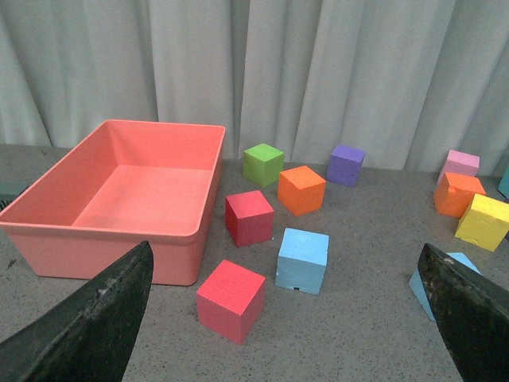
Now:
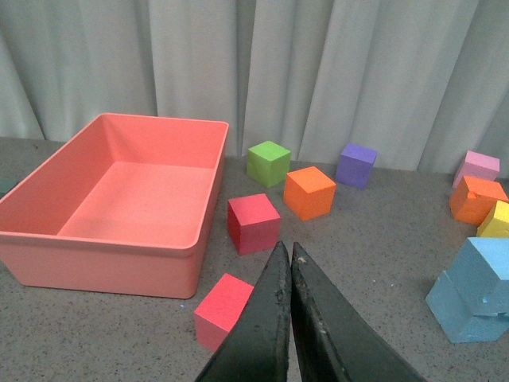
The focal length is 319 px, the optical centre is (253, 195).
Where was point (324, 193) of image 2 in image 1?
[315, 190]
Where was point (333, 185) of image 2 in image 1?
[323, 182]
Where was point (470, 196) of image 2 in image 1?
[450, 190]
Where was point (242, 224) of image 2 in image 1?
[239, 217]
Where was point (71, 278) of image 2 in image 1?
[83, 268]
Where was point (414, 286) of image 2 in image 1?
[399, 272]
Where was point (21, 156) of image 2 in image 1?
[29, 161]
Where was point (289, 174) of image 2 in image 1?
[282, 173]
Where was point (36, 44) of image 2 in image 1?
[45, 56]
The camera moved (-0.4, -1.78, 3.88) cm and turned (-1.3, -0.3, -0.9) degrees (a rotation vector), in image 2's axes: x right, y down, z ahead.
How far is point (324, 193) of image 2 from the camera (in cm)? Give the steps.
In image 1: (315, 190)
Lens distortion: small
Without the rotation = (315, 190) rotated by (1.3, 0.3, 0.9) degrees = (317, 184)
Shift in y = 184 − 193 = -9 px, too small to triangulate
Depth ≈ 52.2 cm
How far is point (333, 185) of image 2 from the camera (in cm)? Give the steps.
In image 1: (323, 182)
Lens distortion: small
Without the rotation = (323, 182) rotated by (1.3, 0.3, 0.9) degrees = (325, 176)
Shift in y = 176 − 185 = -9 px, too small to triangulate
Depth ≈ 52.2 cm
